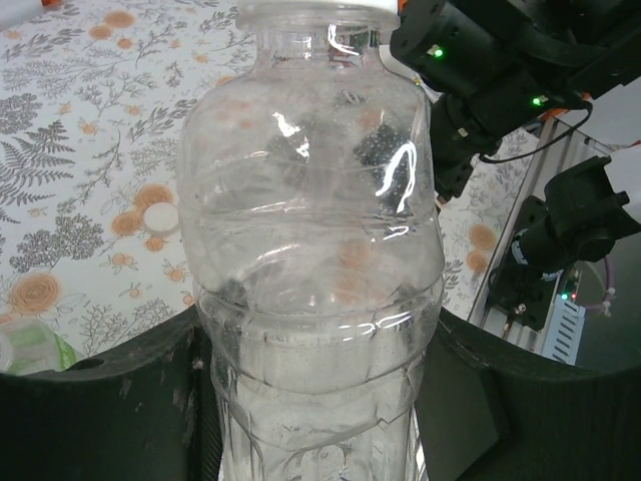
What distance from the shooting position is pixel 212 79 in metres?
0.554

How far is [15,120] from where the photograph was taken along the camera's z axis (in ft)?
1.496

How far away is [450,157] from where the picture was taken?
1.078 ft

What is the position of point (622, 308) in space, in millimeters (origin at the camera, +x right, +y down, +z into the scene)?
(397, 87, 504)

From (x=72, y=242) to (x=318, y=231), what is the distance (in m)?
0.410

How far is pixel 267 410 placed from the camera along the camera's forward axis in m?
0.079

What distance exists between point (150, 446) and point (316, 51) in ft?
0.278

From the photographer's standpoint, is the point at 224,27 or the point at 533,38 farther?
the point at 224,27

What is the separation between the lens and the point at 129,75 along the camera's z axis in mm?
526

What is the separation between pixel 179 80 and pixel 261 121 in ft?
1.752

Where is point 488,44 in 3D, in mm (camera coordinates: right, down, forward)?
(106, -122, 241)

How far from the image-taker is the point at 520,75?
25.5 centimetres

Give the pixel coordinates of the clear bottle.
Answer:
[311,252]

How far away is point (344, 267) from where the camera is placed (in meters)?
0.074

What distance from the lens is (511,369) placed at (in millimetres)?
68

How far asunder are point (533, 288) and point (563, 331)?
0.199 feet

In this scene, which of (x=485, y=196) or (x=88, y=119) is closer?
(x=88, y=119)

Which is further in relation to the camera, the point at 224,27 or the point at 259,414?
the point at 224,27
